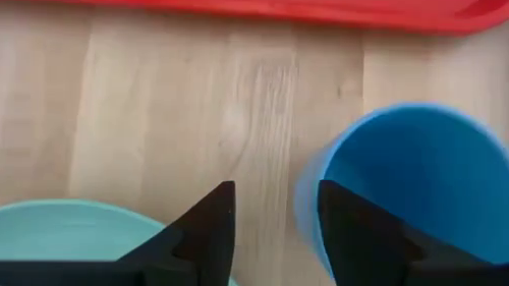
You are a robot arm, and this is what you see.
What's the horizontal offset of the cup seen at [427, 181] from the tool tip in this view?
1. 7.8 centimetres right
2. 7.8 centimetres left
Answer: 1. 7.8 centimetres right
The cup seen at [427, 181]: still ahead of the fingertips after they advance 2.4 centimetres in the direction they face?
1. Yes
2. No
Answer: 1. Yes
